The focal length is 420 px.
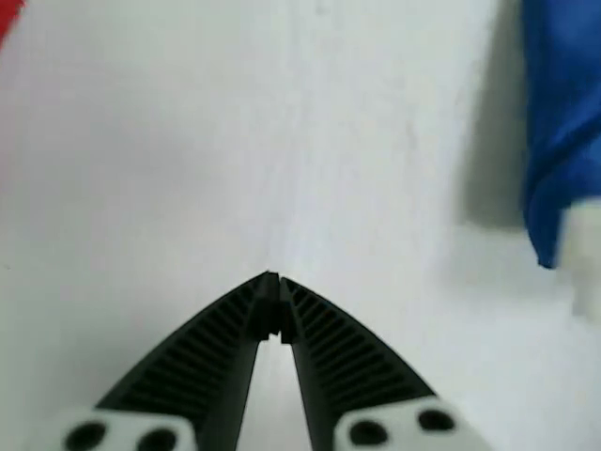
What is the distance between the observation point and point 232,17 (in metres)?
0.226

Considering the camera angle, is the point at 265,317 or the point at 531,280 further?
the point at 531,280

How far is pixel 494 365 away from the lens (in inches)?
8.27

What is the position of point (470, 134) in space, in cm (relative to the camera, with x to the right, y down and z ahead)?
(8.5, -4.5, 21.1)

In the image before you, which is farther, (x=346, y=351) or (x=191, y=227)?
(x=191, y=227)

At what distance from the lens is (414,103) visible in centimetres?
21.4

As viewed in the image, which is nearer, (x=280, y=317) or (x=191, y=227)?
(x=280, y=317)

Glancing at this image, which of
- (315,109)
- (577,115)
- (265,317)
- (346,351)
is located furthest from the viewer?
(315,109)

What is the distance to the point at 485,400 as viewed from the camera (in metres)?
0.210

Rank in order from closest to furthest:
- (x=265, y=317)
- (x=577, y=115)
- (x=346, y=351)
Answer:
(x=346, y=351), (x=265, y=317), (x=577, y=115)

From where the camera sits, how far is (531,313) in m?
0.208

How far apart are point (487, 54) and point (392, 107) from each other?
5.2 centimetres

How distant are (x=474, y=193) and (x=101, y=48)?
213mm

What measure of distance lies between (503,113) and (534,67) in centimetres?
2.4

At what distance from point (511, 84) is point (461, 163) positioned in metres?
0.045

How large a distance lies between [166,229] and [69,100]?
91 mm

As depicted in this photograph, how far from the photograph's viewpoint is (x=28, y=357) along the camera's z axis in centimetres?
23.9

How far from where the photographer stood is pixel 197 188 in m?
0.228

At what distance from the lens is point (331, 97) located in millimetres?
219

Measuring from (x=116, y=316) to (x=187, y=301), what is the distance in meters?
0.041

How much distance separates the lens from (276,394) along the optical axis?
223 mm

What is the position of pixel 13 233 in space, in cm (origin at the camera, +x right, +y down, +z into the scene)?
(-16.2, 0.5, 24.0)

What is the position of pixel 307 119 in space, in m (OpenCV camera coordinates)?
(0.004, -0.055, 0.221)
